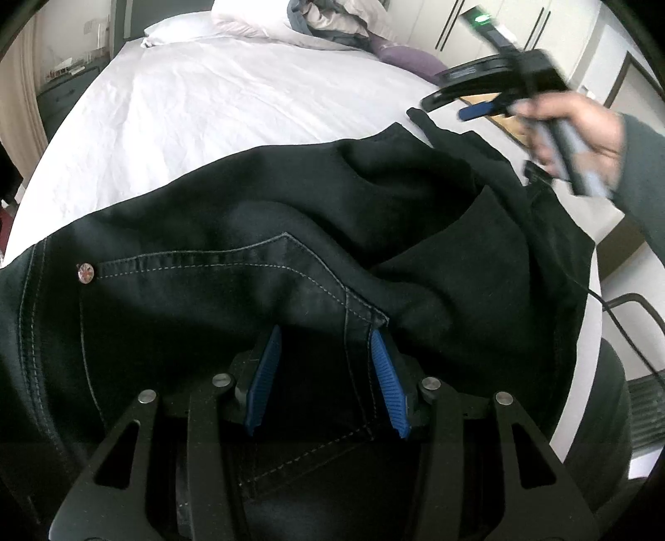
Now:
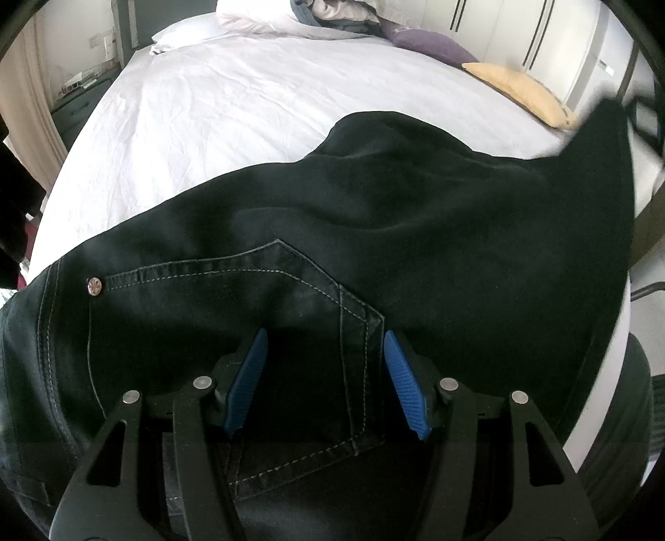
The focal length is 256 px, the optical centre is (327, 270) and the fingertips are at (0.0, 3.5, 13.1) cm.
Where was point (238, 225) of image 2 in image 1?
[244, 215]
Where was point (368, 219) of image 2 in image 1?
[371, 221]
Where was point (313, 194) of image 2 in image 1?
[318, 189]
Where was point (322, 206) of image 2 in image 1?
[326, 203]
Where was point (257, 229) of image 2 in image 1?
[263, 221]
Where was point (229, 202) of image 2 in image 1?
[233, 189]
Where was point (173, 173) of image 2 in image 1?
[169, 163]
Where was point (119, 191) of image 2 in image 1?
[110, 175]
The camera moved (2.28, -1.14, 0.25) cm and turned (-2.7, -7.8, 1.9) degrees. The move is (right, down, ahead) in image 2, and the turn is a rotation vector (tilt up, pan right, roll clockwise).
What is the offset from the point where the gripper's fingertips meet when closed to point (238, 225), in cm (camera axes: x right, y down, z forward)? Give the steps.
In image 1: (244, 215)
Lens distortion: small
Without the rotation = (244, 215) rotated by (2.7, 7.8, -1.9) degrees = (279, 207)
Disparity in x = 279 - 238 = 41 px
Pixels from centre = 279 - 327 = -48 px
Depth = (focal length × move right - pixels from centre × move ahead) / disparity = (256 × 2.28 - (-48) × 0.25) / 41 = (583.68 - (-12)) / 41 = 595.68 / 41 = 14.5 cm
Right of the camera ≈ -5.4 cm
Down from the camera ≈ -2.7 cm
From the fingertips = (right, down, depth) - fingertips = (-5.4, -2.7, 14.5) - (0.0, 3.5, 13.1) = (-5.4, -6.2, 1.4) cm
If I closed now, would that point be between the fingertips? no
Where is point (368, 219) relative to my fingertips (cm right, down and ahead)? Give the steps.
In image 1: (371, 221)
Lens distortion: small
Without the rotation = (371, 221) rotated by (2.7, 7.8, -1.9) degrees = (407, 204)
Disparity in x = 407 - 368 = 39 px
Pixels from centre = 407 - 327 = 80 px
Depth = (focal length × move right - pixels from centre × move ahead) / disparity = (256 × 2.28 - 80 × 0.25) / 39 = (583.68 - 20) / 39 = 563.68 / 39 = 14.5 cm
Right of the camera = (x - centre x) × depth / focal length = (368 - 327) × 14.5 / 256 = 2.3 cm
Down from the camera = (y - centre y) × depth / focal length = (219 - 270) × 14.5 / 256 = -2.9 cm
From the fingertips = (right, down, depth) - fingertips = (2.3, -2.9, 14.5) - (0.0, 3.5, 13.1) = (2.3, -6.4, 1.4) cm
If I closed now, would that point be between the fingertips? no
